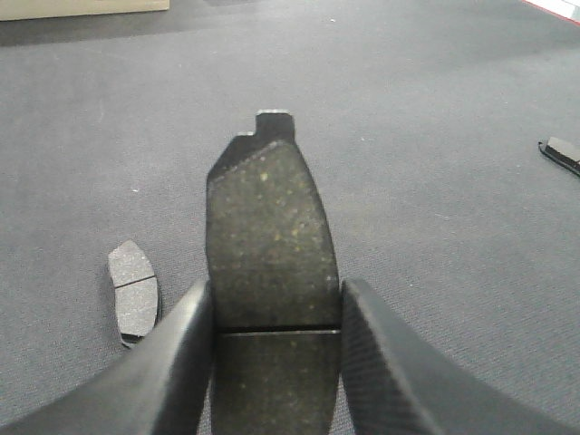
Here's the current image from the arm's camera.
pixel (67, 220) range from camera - 0.436 m
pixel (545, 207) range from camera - 0.470 m
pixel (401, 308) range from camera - 0.370 m
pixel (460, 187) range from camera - 0.492 m
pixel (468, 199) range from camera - 0.476 m
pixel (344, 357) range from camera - 0.115 m
